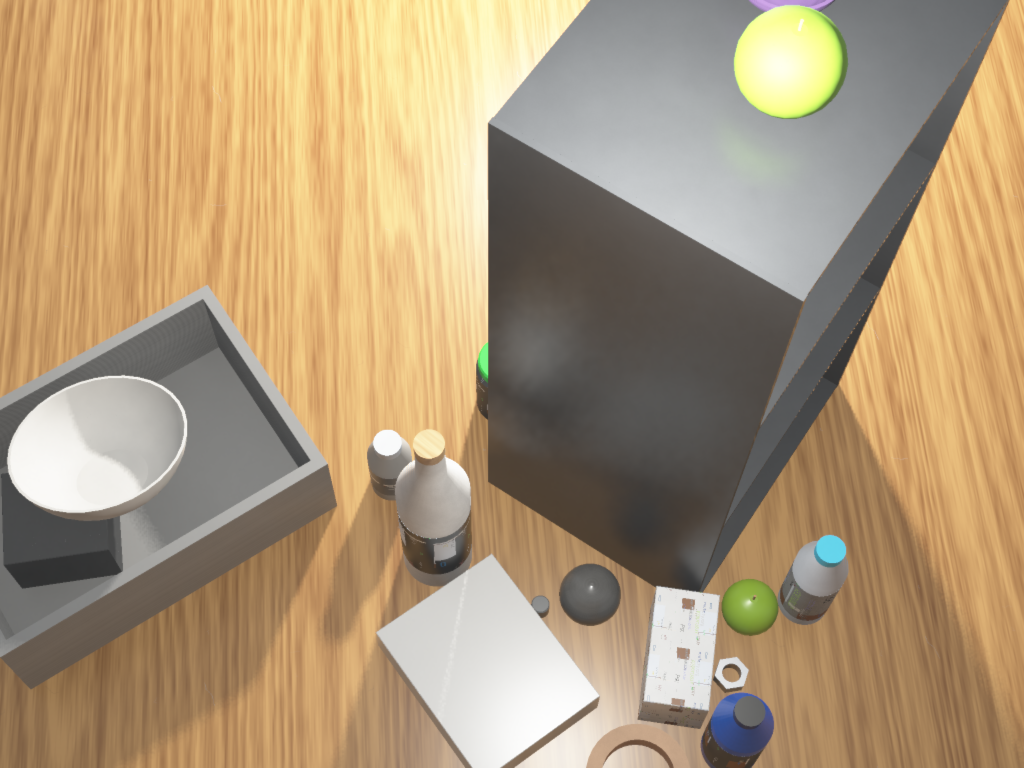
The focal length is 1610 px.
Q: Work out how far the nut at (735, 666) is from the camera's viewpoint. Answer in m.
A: 1.73
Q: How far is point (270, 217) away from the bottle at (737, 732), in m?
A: 0.85
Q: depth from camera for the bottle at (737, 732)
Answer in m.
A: 1.58
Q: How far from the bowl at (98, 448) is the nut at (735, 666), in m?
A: 0.73
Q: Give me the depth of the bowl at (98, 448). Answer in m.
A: 1.75
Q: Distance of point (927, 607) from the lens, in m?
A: 1.77
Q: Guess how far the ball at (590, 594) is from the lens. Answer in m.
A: 1.70
